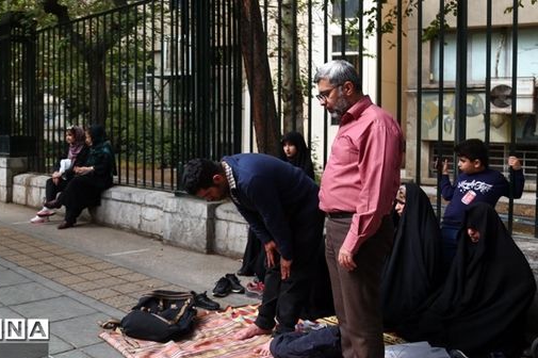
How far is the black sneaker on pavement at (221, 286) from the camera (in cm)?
576.2
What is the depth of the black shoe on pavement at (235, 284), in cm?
585.4
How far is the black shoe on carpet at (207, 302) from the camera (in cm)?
527.3
